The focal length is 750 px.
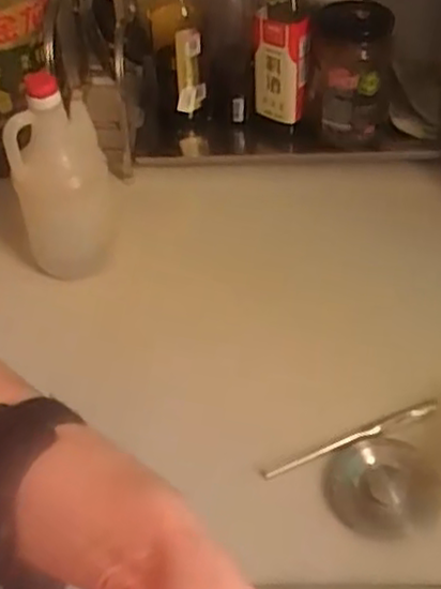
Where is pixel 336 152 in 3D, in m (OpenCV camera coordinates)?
(0.136, -0.167, 0.868)

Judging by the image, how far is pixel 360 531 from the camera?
23.82 inches

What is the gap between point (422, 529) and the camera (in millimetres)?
593

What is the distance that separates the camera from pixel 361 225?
857 mm

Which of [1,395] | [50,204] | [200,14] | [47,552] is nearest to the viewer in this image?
[47,552]

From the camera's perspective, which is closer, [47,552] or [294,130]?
[47,552]

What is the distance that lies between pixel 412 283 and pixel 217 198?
0.240 m

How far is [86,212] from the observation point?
0.720 meters

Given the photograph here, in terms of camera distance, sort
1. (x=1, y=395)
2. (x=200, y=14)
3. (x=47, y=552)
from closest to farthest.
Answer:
(x=47, y=552), (x=1, y=395), (x=200, y=14)

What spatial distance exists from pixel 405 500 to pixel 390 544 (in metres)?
0.034

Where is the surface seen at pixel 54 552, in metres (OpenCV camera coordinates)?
(-0.066, 0.101, 0.314)

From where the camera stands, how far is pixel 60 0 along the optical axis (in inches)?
33.74

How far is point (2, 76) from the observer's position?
30.87 inches

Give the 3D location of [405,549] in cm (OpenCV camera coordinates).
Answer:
(13.9, 18.9, 59.1)

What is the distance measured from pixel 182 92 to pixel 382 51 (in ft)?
0.770

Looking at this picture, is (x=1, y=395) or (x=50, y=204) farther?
(x=50, y=204)

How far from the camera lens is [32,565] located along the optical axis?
317 millimetres

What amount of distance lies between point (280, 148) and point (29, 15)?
328mm

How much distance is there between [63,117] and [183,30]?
0.731ft

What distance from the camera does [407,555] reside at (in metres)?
0.589

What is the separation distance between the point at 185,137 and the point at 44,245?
252mm

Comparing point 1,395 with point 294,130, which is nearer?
point 1,395

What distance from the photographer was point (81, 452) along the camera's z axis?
326 millimetres
